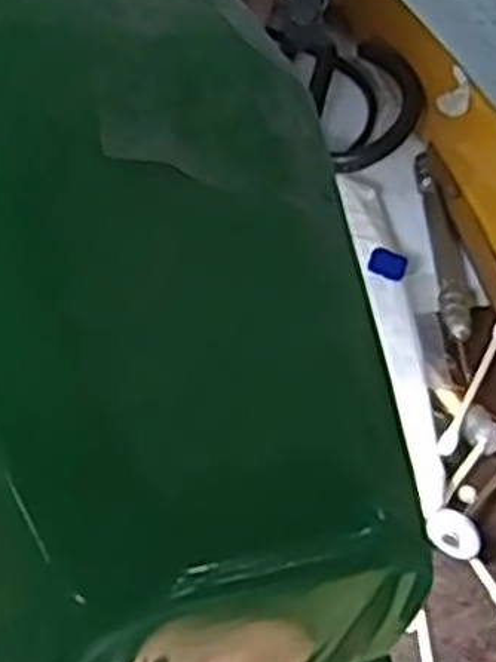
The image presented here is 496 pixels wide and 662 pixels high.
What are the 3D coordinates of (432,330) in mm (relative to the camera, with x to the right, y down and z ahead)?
(62, 0, 335)

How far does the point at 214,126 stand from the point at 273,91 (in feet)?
0.061

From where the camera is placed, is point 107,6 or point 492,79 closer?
point 107,6

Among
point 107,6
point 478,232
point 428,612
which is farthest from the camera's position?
point 478,232

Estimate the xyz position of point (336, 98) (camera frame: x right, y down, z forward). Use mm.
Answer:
(40, -106, 447)

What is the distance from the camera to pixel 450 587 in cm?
27.8

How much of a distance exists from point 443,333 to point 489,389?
0.078 feet

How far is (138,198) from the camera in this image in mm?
130

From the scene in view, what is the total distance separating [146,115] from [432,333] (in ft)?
0.702

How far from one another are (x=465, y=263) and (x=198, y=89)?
0.780ft

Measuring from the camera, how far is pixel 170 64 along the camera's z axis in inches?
5.68

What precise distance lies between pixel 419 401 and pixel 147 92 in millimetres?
192

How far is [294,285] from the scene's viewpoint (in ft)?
0.451

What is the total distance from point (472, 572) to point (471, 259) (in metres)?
0.129

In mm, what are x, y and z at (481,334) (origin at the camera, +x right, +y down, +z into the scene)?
(79, 1, 339)

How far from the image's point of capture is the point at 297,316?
0.136 metres

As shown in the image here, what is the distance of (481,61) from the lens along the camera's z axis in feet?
1.256

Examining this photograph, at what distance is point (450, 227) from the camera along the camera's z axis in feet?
1.228

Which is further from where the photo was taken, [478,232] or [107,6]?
[478,232]

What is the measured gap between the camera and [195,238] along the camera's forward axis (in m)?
0.132

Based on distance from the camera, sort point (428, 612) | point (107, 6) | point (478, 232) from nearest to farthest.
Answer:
1. point (107, 6)
2. point (428, 612)
3. point (478, 232)

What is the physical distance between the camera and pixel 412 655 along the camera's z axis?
0.858ft

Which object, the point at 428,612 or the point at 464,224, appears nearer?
the point at 428,612
